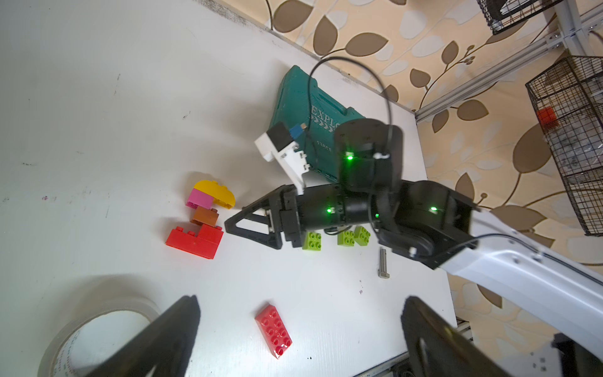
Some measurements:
Determine the axial distance between the fingertips and the curved yellow brick. [inches]

The forward offset of the curved yellow brick from the gripper's fingertips along the gripper's pointing direction is 8.7 inches.

how far is the curved yellow brick off the gripper centerline, left or right, in inches?

Measured left/right from the fingertips, the curved yellow brick sits 5.4 inches left.

quick check: the green case @ (329, 113) left or right of the tool tip

Compared with the jaws, the green case @ (329, 113) is off to the right.

How much does the wrist need to advance for the fingertips to be even with the green case @ (329, 113), in inches?

Only counting the approach direction, the green case @ (329, 113) is forward of the fingertip plane by 17.1 inches.

In the wrist camera's image, what's the vertical gap between the green case @ (329, 113) and the gripper's pointing direction, in inches?

Looking through the wrist camera, the vertical separation between the gripper's forward line and the green case @ (329, 113) is 0.6 inches up.

